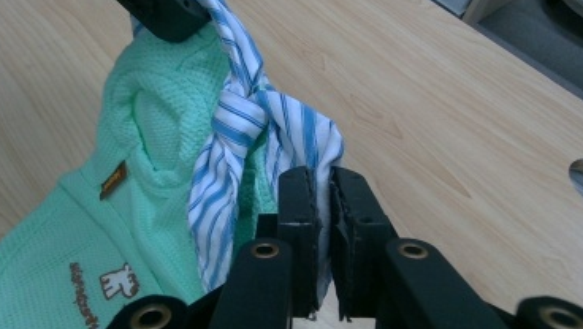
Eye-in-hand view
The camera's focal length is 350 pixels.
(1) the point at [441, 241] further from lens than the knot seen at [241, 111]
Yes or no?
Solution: Yes
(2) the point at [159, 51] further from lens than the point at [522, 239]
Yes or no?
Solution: No
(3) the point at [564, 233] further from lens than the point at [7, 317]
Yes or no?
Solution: Yes
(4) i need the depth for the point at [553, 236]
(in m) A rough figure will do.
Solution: ~0.25 m
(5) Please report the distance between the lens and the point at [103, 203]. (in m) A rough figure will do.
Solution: ~0.23 m
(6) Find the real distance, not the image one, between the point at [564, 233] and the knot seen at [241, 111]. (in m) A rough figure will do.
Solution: ~0.28 m
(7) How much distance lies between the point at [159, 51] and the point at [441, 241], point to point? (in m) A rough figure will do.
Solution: ~0.22 m
